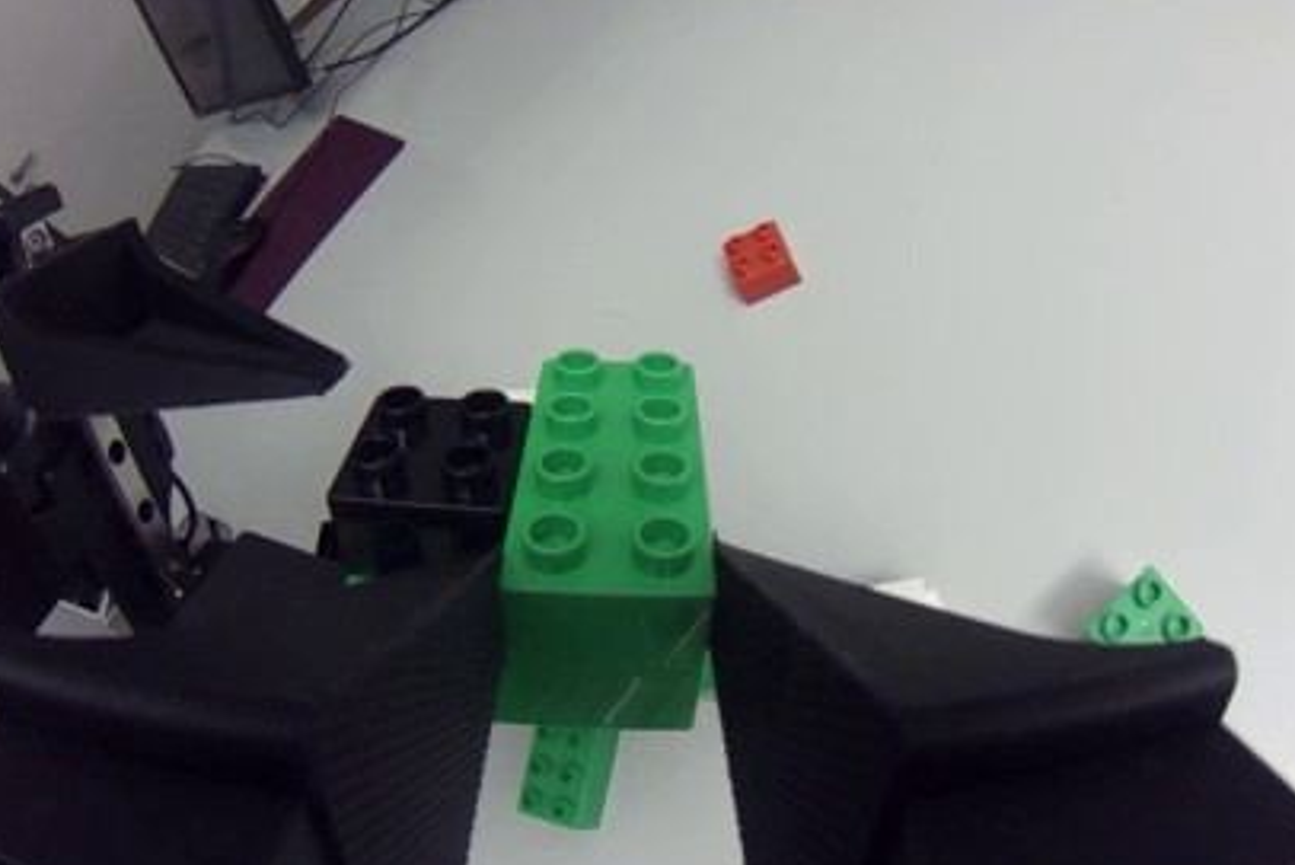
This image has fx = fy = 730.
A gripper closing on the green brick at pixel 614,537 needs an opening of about 0.030 metres.
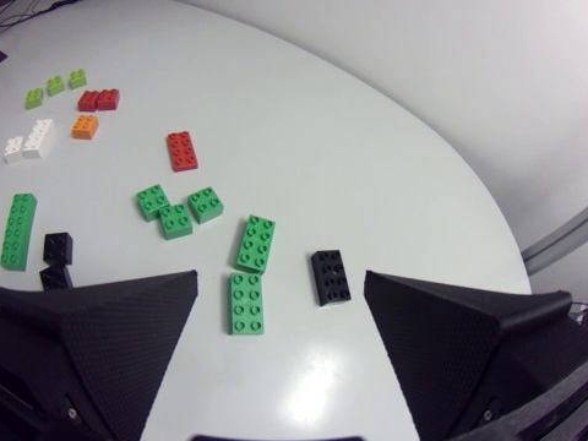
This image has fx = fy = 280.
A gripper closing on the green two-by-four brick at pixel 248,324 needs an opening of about 0.030 metres.
